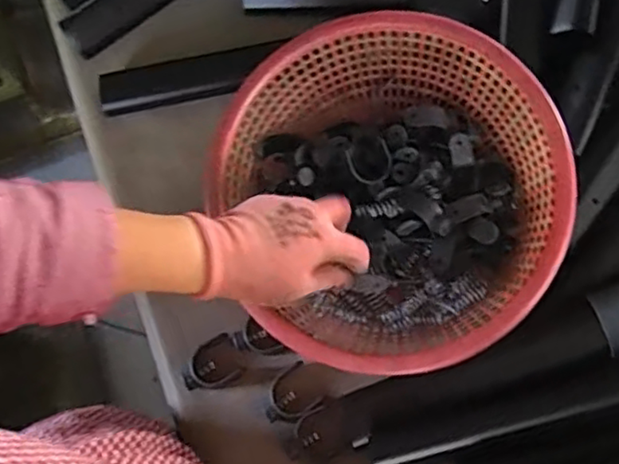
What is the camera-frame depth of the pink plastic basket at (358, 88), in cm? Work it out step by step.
Opposite edges: (204, 193), (576, 193)
Actual span across the view ≈ 32.4 cm
Span in pixels = 576 − 204 = 372 px
Focal length ≈ 640 px
Depth = focal length × actual span ÷ span in pixels = 640 × 32.4 ÷ 372 = 55.7 cm
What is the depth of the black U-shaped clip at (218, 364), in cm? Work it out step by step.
Opposite edges: (186, 371), (245, 370)
Actual span across the view ≈ 5.2 cm
Span in pixels = √((245 − 186)² + (371 − 370)²) = 59 px
Depth = focal length × actual span ÷ span in pixels = 640 × 5.2 ÷ 59 = 56.4 cm
